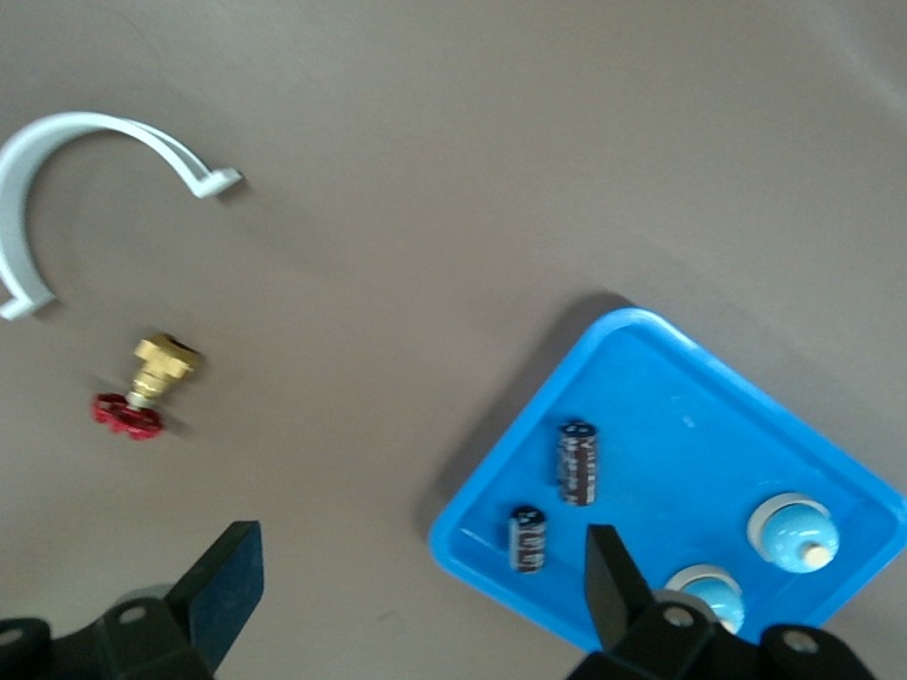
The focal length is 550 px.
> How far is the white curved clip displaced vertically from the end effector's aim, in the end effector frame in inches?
7 inches up
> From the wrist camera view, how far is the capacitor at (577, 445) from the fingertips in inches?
11 inches
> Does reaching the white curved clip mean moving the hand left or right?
Left
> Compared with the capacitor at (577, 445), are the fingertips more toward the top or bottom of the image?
Bottom
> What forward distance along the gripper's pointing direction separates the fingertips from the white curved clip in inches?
9 inches
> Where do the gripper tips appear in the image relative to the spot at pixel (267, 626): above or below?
Above
